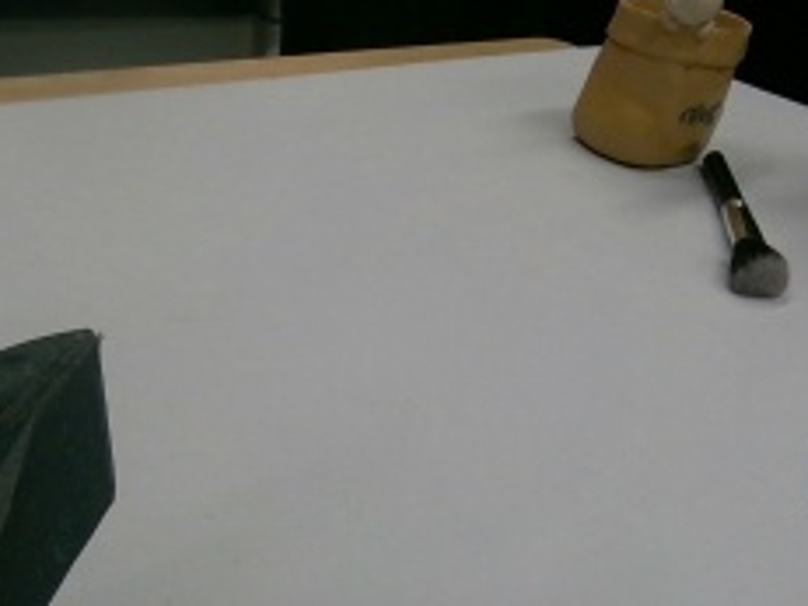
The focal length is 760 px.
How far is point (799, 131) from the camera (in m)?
0.538
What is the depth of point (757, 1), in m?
1.081
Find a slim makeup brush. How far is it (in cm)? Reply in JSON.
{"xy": [757, 264], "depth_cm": 31.7}
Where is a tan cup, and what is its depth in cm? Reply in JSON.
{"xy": [648, 106], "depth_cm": 40.7}
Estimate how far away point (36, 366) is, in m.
0.080
